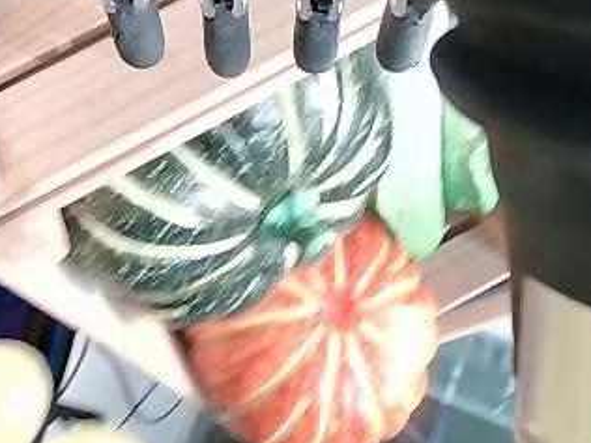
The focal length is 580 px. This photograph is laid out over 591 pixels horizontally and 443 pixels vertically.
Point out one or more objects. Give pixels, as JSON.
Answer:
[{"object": "green striped squash", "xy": [240, 199]}, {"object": "small orange pumpkin", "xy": [318, 352]}]

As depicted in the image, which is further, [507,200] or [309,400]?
[309,400]

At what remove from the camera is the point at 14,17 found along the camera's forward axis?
27.4 centimetres

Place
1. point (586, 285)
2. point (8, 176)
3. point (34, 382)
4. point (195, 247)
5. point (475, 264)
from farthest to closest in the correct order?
point (475, 264), point (195, 247), point (8, 176), point (34, 382), point (586, 285)

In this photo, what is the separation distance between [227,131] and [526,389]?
0.712 feet

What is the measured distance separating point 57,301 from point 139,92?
12.2 centimetres

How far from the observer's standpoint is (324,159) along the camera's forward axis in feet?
1.043

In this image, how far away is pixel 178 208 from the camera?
0.288 m

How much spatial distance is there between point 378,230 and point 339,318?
80 millimetres

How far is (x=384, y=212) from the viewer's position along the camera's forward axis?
1.565 feet

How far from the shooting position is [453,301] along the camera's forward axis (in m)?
0.611

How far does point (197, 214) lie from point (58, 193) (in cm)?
7.6

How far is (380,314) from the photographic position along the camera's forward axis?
465 millimetres

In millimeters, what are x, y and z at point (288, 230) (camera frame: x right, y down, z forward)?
(-4, 5, 339)

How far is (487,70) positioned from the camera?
2.26 inches

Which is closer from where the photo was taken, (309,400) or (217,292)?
(217,292)

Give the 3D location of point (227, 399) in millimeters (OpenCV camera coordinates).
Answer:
(-52, 135, 449)

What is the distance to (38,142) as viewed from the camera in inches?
9.37
